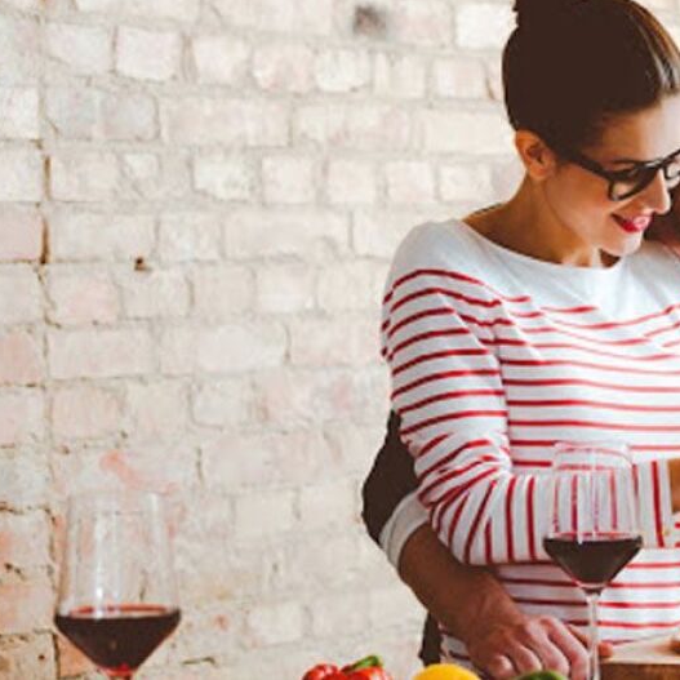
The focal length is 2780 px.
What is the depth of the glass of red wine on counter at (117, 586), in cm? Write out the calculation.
Edge pixels: (117, 492), (117, 679)
Real span: about 14.1 cm
Apparent span = 679 - 492 = 187 px
Distance = focal length * real span / apparent span = 2780 * 14.1 / 187 = 209.6 cm
